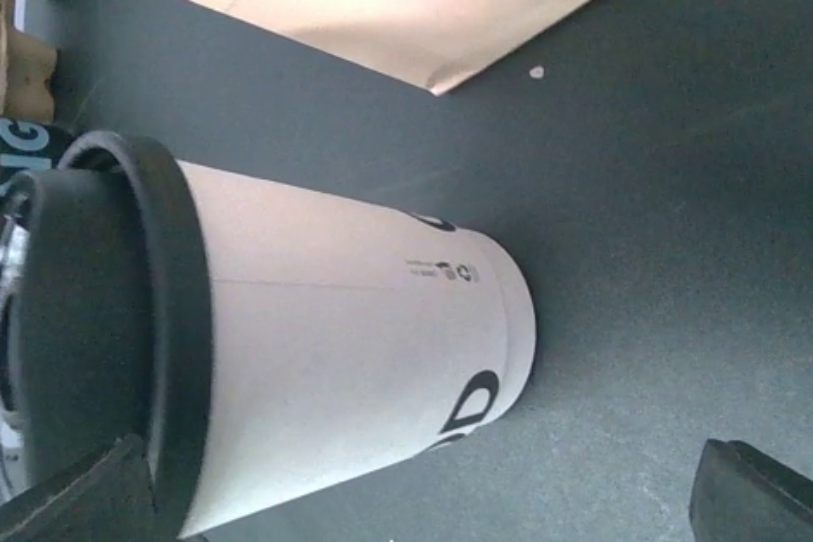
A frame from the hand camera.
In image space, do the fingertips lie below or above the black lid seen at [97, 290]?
below
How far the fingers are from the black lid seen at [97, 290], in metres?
0.059 m
